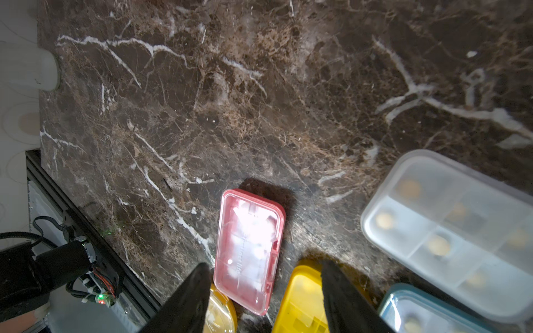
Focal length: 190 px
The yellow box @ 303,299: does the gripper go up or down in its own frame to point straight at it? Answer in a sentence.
In the gripper frame, pointing straight at the yellow box @ 303,299 requires the gripper to move down.
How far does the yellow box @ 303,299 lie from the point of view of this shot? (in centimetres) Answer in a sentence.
The yellow box @ 303,299 lies at roughly 16.5 cm from the camera.
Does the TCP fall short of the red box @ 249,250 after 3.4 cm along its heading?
yes
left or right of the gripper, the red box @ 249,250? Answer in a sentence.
In this image, the red box @ 249,250 sits on the gripper's left.
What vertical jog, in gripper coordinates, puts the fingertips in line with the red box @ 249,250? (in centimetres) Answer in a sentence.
For the arm to point straight at the red box @ 249,250, its up/down shift in the gripper's frame is 6.1 cm down.
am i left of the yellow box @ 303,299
yes
